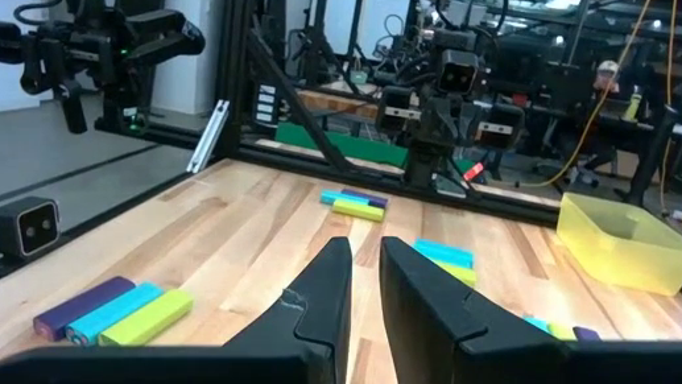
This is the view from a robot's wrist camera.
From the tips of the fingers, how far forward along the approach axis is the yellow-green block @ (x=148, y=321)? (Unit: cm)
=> 18.3 centimeters.
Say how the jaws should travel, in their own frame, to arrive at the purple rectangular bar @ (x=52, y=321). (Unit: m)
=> Left: 0.221 meters, down: 0.150 meters, forward: 0.166 meters.
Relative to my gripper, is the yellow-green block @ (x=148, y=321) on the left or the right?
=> Left.
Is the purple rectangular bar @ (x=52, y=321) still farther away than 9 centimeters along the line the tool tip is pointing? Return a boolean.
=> True
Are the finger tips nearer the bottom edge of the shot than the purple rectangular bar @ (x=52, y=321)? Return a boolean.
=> False.
